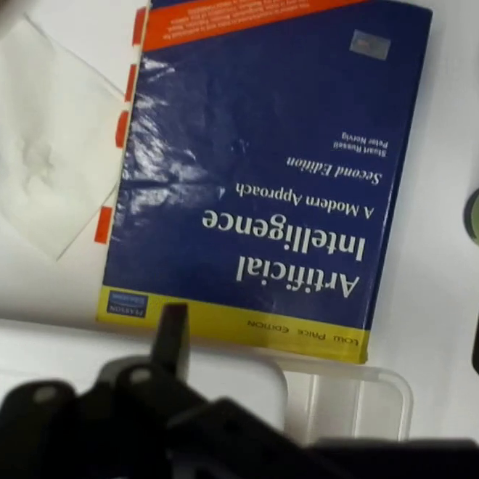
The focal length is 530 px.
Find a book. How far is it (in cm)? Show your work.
Pixel: (261, 196)
Edge pixels: (126, 140), (397, 186)
Apparent size = sqrt((397 - 126)**2 + (186 - 140)**2) = 275 px
Actual size ~ 18.0 cm
Distance from the camera = focal length * actual size / apparent size = 530 * 18.0 / 275 = 34.7 cm
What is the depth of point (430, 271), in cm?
40.5
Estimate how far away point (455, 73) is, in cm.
39.1
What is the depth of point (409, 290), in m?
0.406
